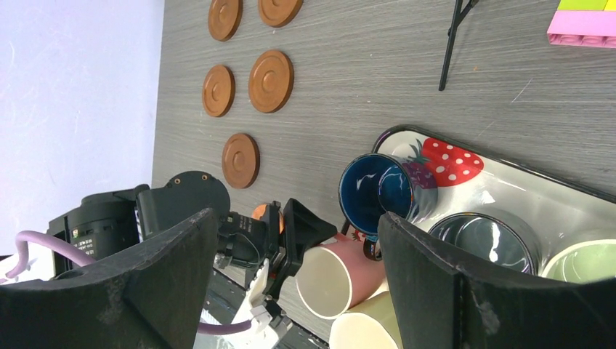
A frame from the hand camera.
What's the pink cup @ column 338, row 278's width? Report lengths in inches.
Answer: 3.6 in wide.
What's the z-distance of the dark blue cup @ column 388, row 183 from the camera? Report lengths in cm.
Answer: The dark blue cup @ column 388, row 183 sits about 40.4 cm away.
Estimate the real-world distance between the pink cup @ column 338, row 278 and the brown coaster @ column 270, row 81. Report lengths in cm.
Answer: Straight line: 36.0 cm.
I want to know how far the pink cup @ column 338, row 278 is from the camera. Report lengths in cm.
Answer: About 36.6 cm from the camera.
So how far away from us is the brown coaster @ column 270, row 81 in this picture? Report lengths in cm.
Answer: About 55.8 cm.
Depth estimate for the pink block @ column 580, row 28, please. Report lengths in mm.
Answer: 267 mm from the camera.
